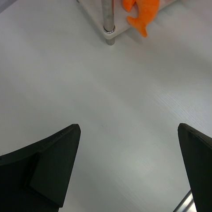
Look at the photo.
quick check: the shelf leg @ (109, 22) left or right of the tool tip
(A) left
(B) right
(A) left
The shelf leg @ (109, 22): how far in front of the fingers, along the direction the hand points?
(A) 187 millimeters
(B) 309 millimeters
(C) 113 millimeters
(B) 309 millimeters
